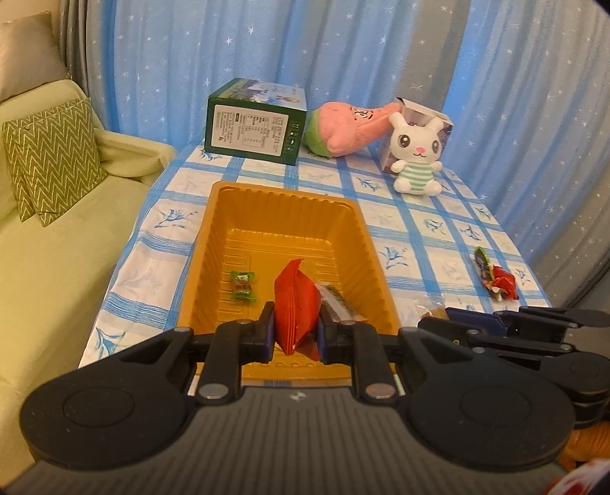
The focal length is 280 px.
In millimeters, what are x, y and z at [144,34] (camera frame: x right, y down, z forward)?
(-607, -819, 783)

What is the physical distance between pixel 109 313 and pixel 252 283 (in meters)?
0.182

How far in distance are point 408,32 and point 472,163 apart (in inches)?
19.14

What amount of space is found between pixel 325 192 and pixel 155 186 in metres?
0.319

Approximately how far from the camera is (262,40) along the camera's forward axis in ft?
2.383

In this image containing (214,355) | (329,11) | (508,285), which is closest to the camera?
(214,355)

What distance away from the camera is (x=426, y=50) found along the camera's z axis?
2.002ft

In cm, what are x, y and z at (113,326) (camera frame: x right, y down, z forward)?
(-20.3, 9.5, 25.8)

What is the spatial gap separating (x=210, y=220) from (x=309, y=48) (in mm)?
729

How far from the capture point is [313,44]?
0.732 m

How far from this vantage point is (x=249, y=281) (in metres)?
0.339

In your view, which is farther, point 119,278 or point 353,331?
point 119,278

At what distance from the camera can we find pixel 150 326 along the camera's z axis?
0.275 m

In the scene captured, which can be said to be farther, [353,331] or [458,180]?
[458,180]

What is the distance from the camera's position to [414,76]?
0.670 meters

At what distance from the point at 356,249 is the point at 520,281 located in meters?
0.429

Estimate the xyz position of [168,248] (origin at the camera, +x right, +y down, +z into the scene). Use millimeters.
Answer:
(-176, 10, 364)

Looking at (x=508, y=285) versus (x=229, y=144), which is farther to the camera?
(x=229, y=144)

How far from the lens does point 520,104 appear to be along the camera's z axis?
631 mm

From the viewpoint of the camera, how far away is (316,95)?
83.4cm

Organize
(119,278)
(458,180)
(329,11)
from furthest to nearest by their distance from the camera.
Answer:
(458,180)
(329,11)
(119,278)

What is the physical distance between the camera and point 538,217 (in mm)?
856

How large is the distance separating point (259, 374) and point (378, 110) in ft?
2.094
